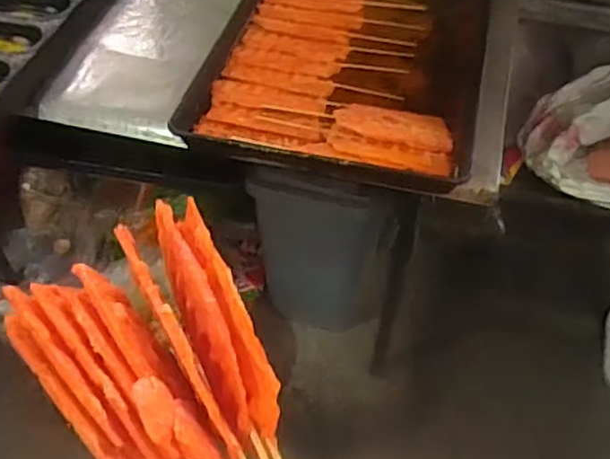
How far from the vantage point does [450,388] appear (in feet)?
5.84

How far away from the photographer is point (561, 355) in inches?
67.37

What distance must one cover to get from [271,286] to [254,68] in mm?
629

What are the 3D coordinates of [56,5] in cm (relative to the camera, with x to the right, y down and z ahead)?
(-40.7, -36.7, 107.0)

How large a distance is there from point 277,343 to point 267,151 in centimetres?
75.9

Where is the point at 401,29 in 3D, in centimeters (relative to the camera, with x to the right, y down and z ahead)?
(15.9, -33.1, 106.6)

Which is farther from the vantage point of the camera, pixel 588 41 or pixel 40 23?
pixel 588 41

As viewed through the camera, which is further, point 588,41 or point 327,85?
point 588,41

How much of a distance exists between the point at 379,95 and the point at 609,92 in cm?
86.1

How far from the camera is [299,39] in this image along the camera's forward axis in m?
1.04

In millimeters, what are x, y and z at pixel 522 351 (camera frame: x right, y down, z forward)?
(579, 324, 1745)

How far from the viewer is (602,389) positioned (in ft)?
5.46

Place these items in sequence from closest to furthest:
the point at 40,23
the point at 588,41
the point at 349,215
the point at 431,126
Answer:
1. the point at 431,126
2. the point at 40,23
3. the point at 349,215
4. the point at 588,41

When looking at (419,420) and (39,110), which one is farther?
(419,420)

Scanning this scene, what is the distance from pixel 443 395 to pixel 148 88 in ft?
3.88

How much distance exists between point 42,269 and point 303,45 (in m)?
0.95

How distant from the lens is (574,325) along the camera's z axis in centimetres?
169.1

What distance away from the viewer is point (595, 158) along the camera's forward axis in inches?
65.09

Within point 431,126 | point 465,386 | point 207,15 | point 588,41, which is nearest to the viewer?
point 431,126

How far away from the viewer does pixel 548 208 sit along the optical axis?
1647 mm

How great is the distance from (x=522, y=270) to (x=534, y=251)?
63 millimetres

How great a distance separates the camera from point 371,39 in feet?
3.40

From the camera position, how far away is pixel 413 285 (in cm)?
172.7
